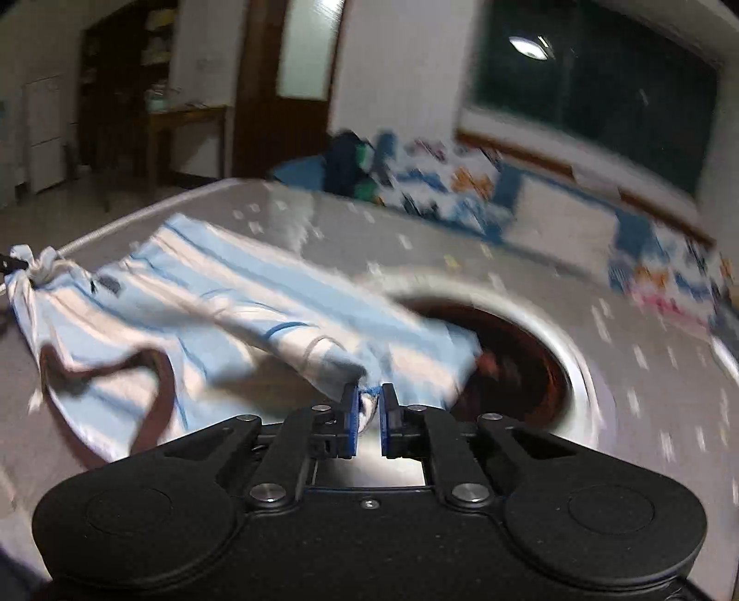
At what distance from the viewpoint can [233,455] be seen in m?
0.068

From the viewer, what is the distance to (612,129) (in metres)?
1.904

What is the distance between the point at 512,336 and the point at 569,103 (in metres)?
2.586

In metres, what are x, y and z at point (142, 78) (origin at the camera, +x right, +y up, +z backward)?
(-2.318, 2.345, -2.351)

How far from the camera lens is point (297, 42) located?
2.071 m

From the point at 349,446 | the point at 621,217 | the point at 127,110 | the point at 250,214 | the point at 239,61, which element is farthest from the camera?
the point at 127,110

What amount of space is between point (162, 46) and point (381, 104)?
2549 millimetres

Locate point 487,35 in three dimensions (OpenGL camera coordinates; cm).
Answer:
(87.8, 206.3, -189.1)

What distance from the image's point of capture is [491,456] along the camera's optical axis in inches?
2.97

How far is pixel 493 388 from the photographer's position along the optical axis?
1.052 ft

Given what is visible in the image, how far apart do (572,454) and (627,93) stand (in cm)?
304.0

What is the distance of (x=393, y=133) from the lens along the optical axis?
5.805 feet

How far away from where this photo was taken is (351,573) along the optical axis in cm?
3.9

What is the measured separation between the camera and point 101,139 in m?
2.131

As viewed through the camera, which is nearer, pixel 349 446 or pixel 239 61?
pixel 349 446

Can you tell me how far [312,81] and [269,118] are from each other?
0.464 metres

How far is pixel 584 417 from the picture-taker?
11.67 inches

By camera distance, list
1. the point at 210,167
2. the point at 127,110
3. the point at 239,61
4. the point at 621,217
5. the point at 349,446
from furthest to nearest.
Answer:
the point at 127,110, the point at 210,167, the point at 239,61, the point at 621,217, the point at 349,446

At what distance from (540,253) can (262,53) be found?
246.6cm

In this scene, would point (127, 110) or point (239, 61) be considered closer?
point (239, 61)

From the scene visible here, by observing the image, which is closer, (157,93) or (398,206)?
(398,206)

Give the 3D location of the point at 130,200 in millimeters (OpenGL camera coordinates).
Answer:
(-2077, 950, -2381)

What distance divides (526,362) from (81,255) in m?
0.654
